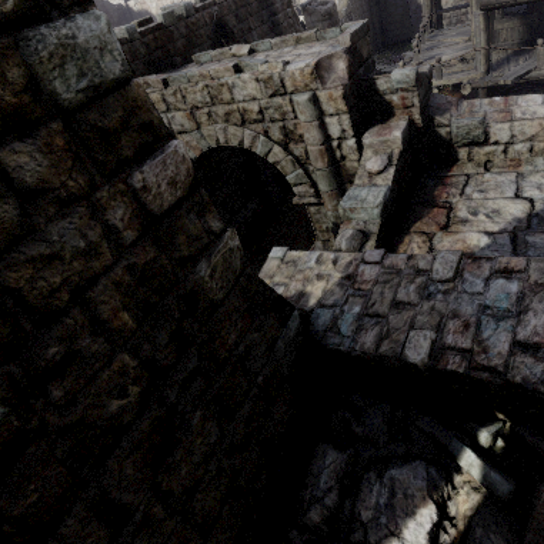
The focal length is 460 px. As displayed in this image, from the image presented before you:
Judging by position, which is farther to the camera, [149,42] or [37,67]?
[149,42]

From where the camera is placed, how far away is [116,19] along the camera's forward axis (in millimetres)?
35001

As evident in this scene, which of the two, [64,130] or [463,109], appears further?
[463,109]

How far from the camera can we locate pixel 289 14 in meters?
17.0

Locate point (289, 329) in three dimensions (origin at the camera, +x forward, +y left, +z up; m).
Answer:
(4.98, -0.21, -0.57)

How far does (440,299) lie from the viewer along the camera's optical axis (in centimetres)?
458

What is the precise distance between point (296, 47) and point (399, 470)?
811 cm

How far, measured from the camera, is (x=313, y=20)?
2099cm

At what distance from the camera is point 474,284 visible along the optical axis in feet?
14.5

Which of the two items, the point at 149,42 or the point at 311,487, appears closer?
the point at 311,487

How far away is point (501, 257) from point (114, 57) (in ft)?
12.6

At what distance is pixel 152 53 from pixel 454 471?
36.5 ft

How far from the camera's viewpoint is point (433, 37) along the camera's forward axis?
16781 mm

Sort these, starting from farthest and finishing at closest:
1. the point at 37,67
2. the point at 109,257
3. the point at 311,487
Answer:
the point at 311,487, the point at 109,257, the point at 37,67

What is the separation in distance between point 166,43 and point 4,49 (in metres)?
10.6

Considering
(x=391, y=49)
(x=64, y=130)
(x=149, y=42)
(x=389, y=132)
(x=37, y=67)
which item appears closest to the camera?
(x=37, y=67)

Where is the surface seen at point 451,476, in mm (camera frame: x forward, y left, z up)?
(4496, -1740, -1920)

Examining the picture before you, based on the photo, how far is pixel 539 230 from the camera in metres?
6.48

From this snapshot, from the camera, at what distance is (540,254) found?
20.1 feet

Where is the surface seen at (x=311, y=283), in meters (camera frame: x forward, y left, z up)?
(5.92, -0.54, -0.12)

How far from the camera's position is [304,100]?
806cm

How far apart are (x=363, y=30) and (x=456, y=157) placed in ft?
10.5

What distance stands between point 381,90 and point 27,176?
23.9 ft
